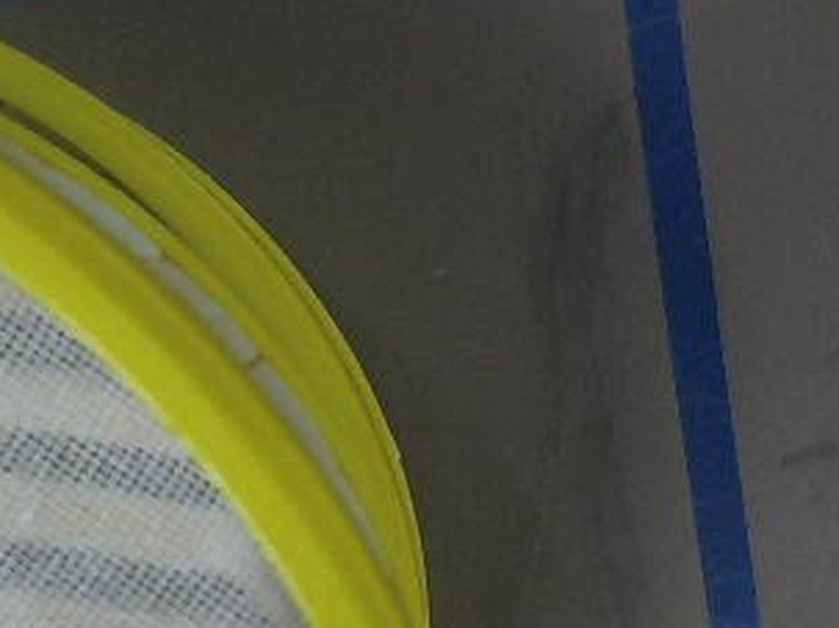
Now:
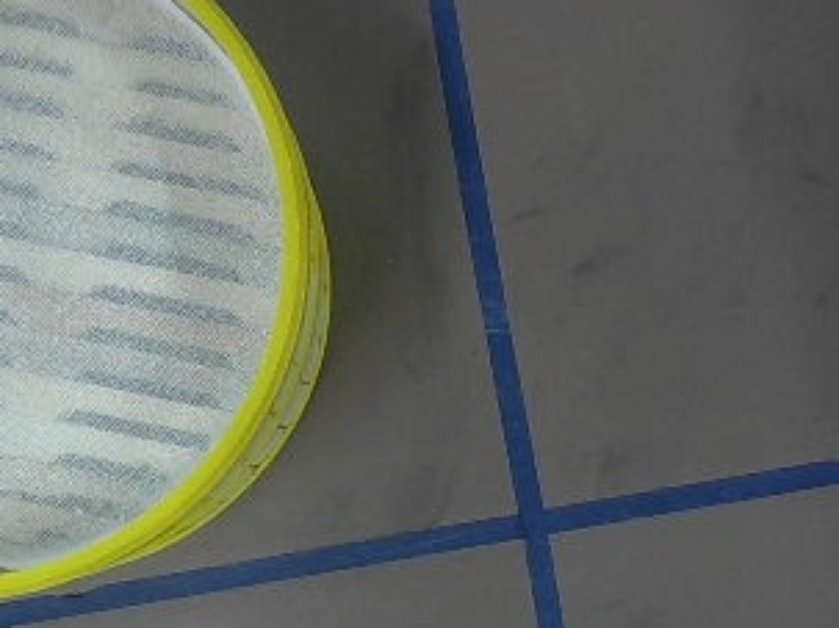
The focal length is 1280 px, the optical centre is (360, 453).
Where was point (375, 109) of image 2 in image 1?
[513, 242]
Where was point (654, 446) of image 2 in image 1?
out of view
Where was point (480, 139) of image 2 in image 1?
[723, 305]
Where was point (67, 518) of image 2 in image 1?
out of view
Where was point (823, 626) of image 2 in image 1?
out of view
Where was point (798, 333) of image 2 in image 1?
out of view
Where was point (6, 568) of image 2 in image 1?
out of view
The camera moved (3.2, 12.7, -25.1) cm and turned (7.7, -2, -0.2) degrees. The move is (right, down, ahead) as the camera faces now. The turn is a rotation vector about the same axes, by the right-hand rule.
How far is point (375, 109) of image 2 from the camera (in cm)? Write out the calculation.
Same point in image 1: (513, 242)
Lens distortion: small
With the camera's turn undone = (513, 242) rotated by (-7.7, 2, 0.2) degrees = (557, 416)
Shift in y = 416 - 109 = 307 px
Pixels from centre = 416 - 453 = -37 px
Depth = (focal length * move down - pixels from centre * move ahead) / shift = (1280 * 12.7 - (-37) * (-25.1)) / 307 = (16256 - 928.7) / 307 = 15327.3 / 307 = 49.9 cm
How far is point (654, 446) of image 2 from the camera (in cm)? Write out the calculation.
Same point in image 1: out of view, so can't triangulate
Depth by eye ~ 49.6 cm
